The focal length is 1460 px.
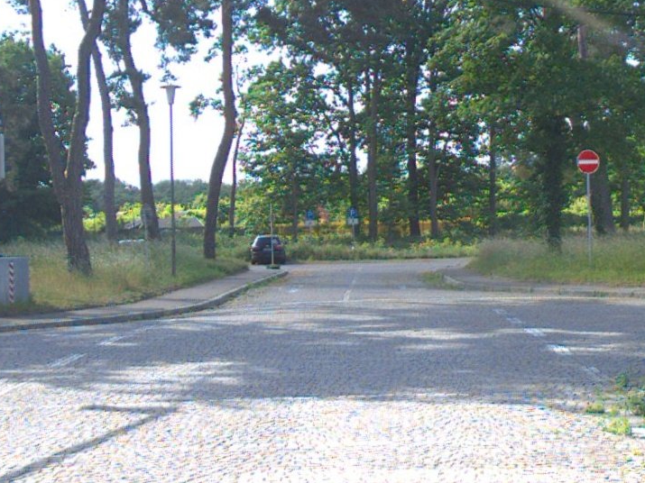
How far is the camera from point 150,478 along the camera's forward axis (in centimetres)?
932

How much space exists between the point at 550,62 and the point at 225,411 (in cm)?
2882

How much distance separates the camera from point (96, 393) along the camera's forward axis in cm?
1467

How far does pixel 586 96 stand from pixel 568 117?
21.7 ft

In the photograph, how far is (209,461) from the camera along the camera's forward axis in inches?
388

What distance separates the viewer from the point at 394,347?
1880 centimetres

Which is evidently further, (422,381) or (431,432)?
(422,381)

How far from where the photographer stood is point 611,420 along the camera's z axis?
11.4 meters

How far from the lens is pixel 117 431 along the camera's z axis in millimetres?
11867

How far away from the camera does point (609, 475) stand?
9103 mm

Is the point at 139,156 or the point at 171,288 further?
the point at 139,156

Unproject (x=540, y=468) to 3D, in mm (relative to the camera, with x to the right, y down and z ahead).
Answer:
(1412, 1398, 9357)

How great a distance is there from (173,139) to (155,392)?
1101 inches

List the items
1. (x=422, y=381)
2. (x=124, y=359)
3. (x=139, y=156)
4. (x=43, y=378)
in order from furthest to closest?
(x=139, y=156) → (x=124, y=359) → (x=43, y=378) → (x=422, y=381)

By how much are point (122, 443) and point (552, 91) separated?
30533mm

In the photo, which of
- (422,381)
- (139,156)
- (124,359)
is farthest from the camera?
(139,156)

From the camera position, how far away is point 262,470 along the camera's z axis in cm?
944

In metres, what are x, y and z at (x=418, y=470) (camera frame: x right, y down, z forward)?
(0.61, 1.39, 9.27)

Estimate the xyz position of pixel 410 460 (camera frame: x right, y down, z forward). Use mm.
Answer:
(596, 1405, 9785)

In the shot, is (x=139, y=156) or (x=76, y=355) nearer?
(x=76, y=355)

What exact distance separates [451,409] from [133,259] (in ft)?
87.6

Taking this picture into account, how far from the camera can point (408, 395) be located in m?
13.3

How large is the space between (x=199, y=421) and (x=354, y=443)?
2.02 metres
